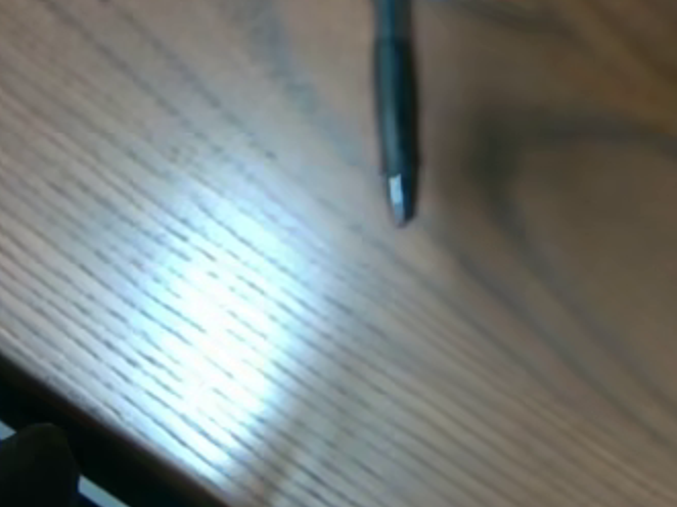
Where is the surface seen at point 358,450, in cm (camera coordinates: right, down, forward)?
(0.8, 6.8, 23.2)

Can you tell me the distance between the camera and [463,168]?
0.679 feet

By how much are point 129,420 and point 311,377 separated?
0.069m

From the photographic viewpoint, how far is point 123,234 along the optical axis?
0.230 meters

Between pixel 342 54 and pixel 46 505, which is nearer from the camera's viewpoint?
pixel 46 505

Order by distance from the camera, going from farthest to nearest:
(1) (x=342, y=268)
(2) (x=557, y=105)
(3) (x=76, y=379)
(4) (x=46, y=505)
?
(3) (x=76, y=379) → (1) (x=342, y=268) → (2) (x=557, y=105) → (4) (x=46, y=505)

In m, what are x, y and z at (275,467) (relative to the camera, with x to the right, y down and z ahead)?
(-0.022, 0.075, 0.238)

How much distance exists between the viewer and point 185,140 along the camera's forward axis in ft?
0.721

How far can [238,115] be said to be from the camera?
0.215 m

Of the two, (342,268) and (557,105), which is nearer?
(557,105)

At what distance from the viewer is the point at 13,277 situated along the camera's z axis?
0.785 ft

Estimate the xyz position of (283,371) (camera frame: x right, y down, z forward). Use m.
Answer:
(-0.018, 0.040, 0.230)

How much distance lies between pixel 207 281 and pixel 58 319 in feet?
0.186

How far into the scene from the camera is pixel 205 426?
239mm

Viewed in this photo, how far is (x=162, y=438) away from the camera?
242mm

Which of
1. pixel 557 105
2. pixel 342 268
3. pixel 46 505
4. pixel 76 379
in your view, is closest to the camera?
pixel 46 505

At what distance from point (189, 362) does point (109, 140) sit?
8.0 cm

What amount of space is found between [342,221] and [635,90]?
99mm

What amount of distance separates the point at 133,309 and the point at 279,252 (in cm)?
5.6

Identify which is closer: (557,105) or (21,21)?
(557,105)

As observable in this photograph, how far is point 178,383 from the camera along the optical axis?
0.778ft

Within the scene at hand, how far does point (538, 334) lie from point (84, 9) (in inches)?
7.09

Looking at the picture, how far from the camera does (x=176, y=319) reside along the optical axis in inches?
9.16
